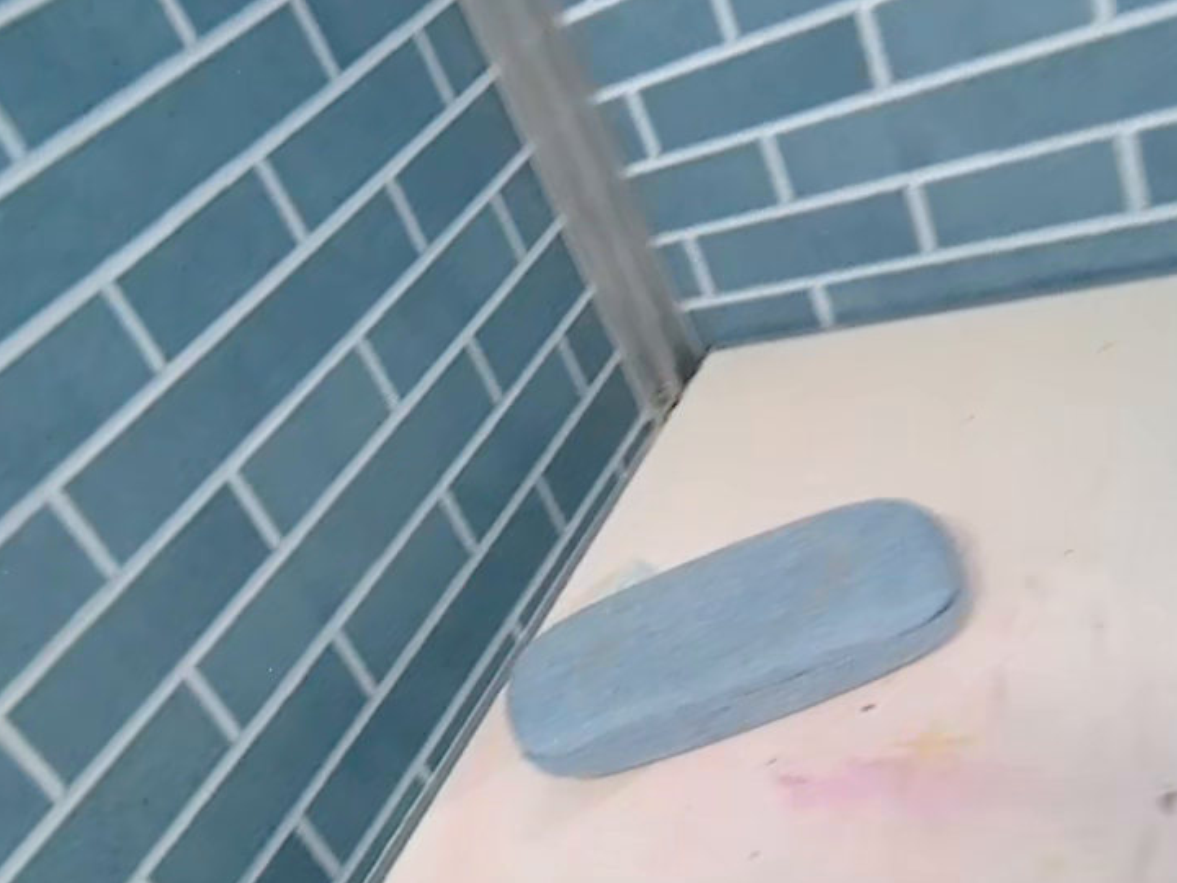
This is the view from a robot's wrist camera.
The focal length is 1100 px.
Operator: What's the actual width across the grey-blue oblong case at (x=739, y=635)? Tell me briefly.
Robot: The physical width of the grey-blue oblong case at (x=739, y=635) comes out to 0.061 m.
Operator: how long is the thing, the grey-blue oblong case at (x=739, y=635)
Tell me briefly.
Robot: At its longest, the grey-blue oblong case at (x=739, y=635) measures roughly 0.166 m.
